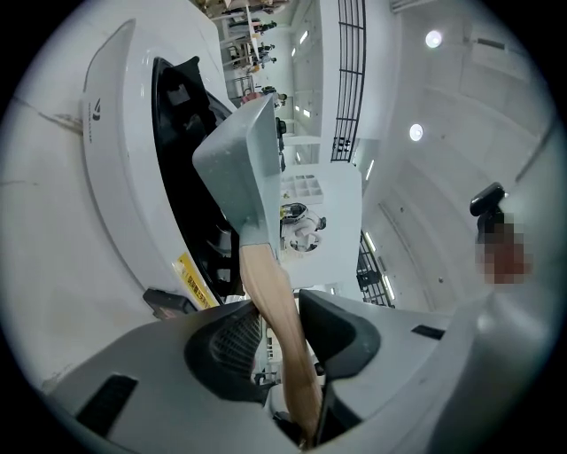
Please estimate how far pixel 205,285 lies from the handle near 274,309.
around 6.4 centimeters
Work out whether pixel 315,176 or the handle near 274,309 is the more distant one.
pixel 315,176
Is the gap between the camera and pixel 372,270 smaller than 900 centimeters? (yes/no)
yes
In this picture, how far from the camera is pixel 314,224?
around 201.7 centimeters
